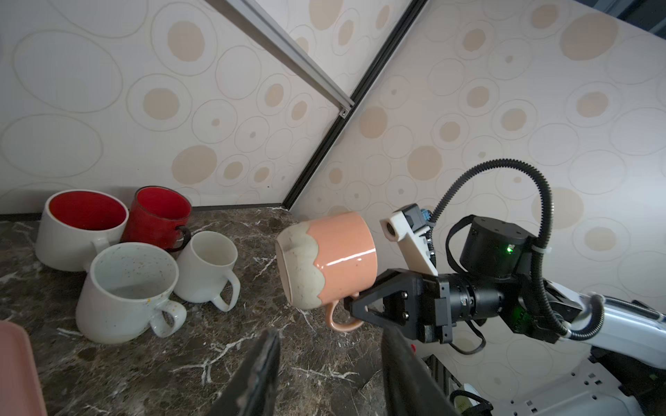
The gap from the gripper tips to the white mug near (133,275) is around 15 in.
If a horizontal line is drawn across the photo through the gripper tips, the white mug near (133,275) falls above it.
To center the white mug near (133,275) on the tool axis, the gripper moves 11 in left and 6 in down.
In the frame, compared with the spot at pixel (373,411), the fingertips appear higher.
